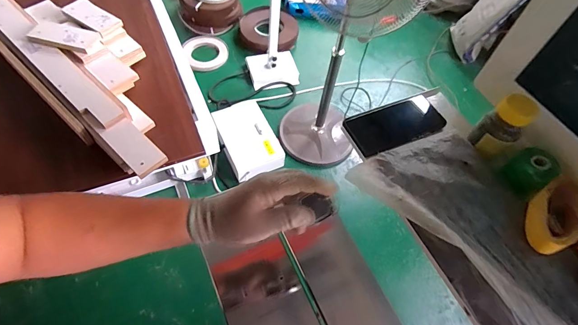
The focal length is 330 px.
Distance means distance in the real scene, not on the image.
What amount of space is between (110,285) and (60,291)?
0.611ft

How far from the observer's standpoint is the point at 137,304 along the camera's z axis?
4.414 ft

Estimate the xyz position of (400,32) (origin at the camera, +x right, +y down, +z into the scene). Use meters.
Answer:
(0.766, -0.898, 2.288)

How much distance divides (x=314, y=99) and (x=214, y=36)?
2.611 ft

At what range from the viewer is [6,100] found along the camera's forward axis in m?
1.03

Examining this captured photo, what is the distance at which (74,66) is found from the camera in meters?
0.88

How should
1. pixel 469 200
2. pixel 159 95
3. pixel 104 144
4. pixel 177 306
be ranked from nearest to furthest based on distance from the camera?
pixel 469 200 → pixel 104 144 → pixel 159 95 → pixel 177 306

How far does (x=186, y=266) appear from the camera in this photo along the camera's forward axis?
57.12 inches

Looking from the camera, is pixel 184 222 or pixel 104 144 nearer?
pixel 184 222

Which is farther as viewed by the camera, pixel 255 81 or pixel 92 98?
pixel 255 81

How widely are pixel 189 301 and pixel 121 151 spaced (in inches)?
33.23

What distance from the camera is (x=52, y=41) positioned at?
892mm

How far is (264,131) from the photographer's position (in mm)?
1706

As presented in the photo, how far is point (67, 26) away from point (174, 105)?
355mm

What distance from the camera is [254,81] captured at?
194.6cm

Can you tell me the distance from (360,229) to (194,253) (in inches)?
31.79

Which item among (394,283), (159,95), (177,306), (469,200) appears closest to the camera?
(469,200)

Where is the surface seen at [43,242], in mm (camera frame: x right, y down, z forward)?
(-268, 87, 354)

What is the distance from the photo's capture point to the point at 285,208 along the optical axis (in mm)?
377

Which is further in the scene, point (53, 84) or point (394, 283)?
point (394, 283)

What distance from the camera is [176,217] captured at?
1.265ft

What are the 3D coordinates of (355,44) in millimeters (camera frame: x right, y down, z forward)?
(401, -713, 2004)

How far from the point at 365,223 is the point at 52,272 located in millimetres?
1454
